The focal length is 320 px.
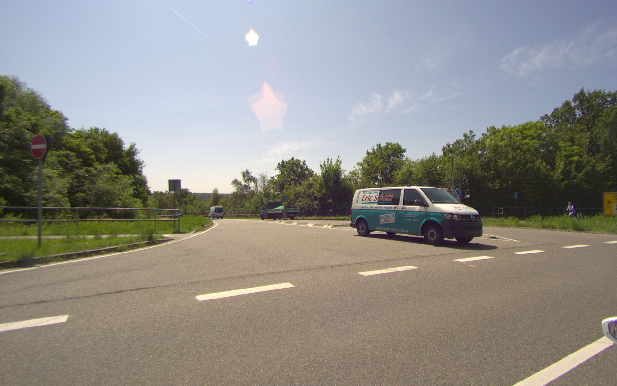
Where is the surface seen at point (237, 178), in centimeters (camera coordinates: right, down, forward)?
(-1631, -365, 7064)

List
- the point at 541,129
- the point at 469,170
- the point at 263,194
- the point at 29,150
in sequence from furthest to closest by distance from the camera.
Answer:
the point at 263,194
the point at 541,129
the point at 469,170
the point at 29,150

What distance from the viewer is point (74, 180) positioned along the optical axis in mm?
26762

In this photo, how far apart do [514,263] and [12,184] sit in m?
25.4

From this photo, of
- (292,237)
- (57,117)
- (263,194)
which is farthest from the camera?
(263,194)

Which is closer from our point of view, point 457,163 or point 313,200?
point 457,163

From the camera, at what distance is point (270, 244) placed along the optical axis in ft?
31.1

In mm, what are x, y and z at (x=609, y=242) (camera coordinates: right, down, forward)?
(10443, 1572, 11073)

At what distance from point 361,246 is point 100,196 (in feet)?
100

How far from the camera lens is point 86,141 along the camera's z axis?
3252 centimetres

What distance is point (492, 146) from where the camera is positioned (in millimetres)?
36154

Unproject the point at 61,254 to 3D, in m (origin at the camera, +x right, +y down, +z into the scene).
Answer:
(-5.97, 1.36, 7.57)

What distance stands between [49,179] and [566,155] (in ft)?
161

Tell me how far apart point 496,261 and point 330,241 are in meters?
4.86

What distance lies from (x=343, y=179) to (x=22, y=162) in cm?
2969

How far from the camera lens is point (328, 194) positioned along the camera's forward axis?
133 ft

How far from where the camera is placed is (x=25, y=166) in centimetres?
2273

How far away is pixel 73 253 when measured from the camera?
783cm

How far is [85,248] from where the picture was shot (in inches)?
321

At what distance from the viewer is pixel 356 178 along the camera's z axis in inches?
1750

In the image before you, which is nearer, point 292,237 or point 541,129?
point 292,237

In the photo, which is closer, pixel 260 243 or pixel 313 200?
pixel 260 243

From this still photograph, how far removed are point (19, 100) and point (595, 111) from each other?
2352 inches
